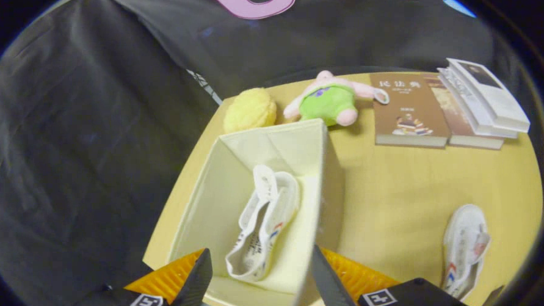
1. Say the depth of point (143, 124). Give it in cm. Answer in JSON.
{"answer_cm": 67.9}
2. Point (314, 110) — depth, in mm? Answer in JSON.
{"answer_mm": 410}
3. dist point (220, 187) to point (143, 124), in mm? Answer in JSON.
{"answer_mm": 582}
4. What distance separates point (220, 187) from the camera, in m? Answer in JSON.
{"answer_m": 0.335}
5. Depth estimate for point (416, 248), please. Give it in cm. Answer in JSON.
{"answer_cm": 22.8}
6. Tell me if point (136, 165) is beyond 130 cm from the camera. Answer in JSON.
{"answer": false}
